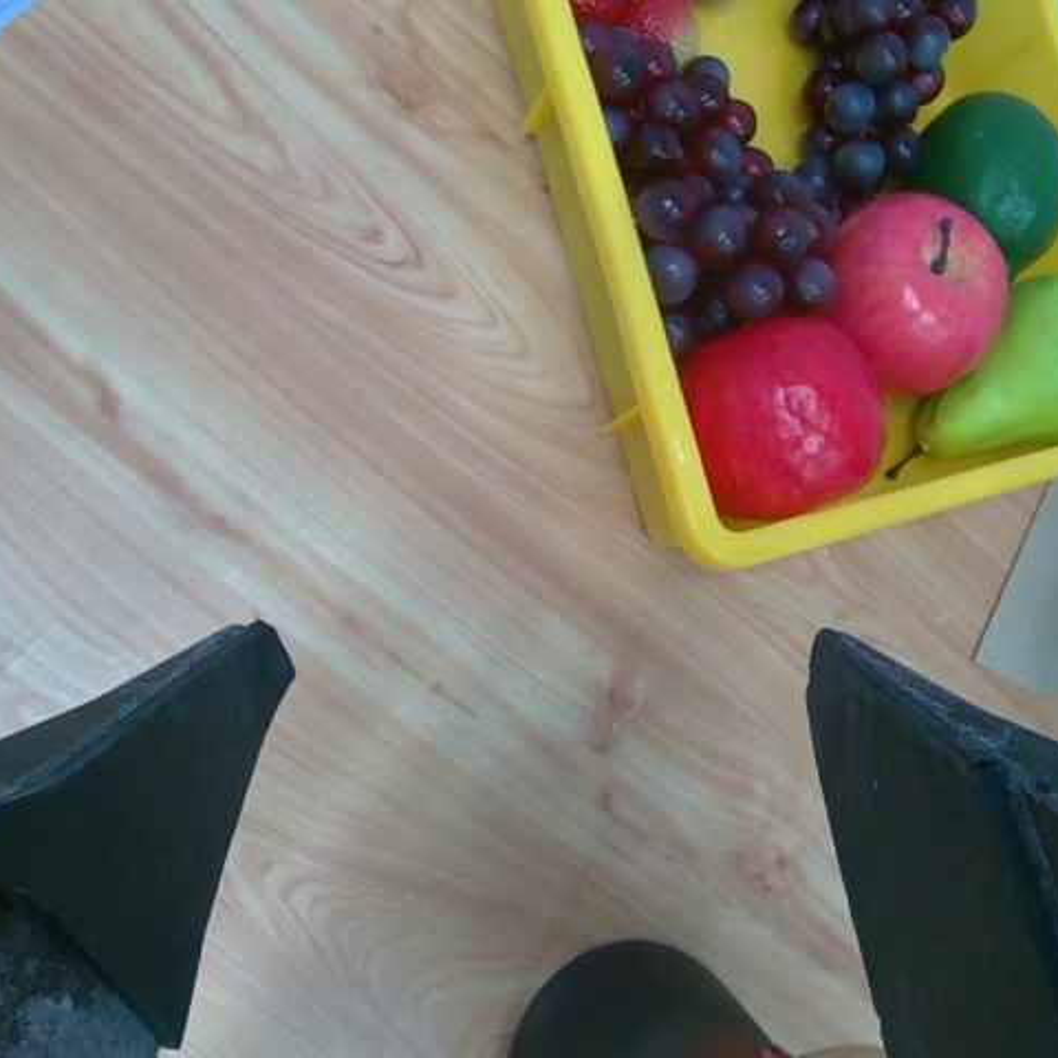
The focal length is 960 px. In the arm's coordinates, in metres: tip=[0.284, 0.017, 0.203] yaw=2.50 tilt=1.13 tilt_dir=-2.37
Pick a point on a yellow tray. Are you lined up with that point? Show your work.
Yellow tray: pixel (1015, 56)
Where the gripper would land if lowered straight down: (359, 699)
Offset right in the image ~ 0.265 m
Offset up in the image ~ 0.283 m
Image right, in the arm's axes = (cos(yaw), sin(yaw)) = (cos(2.50), sin(2.50)) = (-0.801, 0.598)
Image up, in the arm's axes = (-sin(yaw), cos(yaw)) = (-0.598, -0.801)
Move = offset right * image right + offset up * image up = 0.265 * (-0.801, 0.598) + 0.283 * (-0.598, -0.801) = (-0.381, -0.068) m
Goal = tip + move = (0.284, 0.017) + (-0.381, -0.068) = (-0.097, -0.051) m
Distance to move = sqrt((-0.381)**2 + (-0.068)**2) = 0.387 m
Lined up (within 0.02 m)? 0.387 >= 0.02, so no
